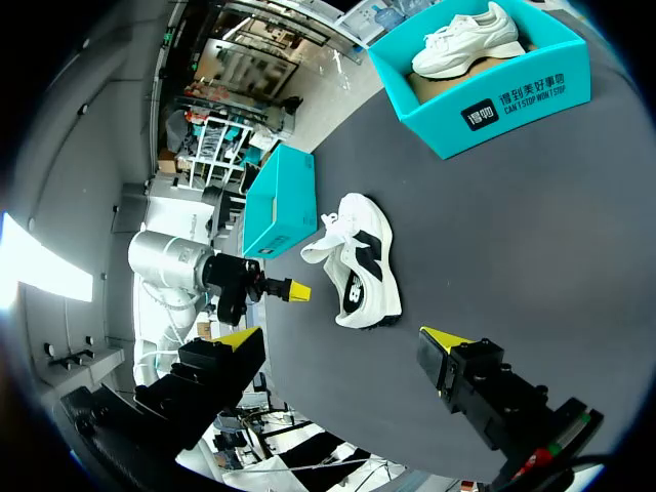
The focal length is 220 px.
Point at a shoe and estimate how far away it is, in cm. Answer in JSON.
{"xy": [361, 264], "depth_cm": 38.0}
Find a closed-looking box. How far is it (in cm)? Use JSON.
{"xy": [282, 200], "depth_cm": 58.7}
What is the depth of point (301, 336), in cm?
67.1
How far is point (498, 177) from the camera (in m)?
0.264
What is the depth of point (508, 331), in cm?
23.4
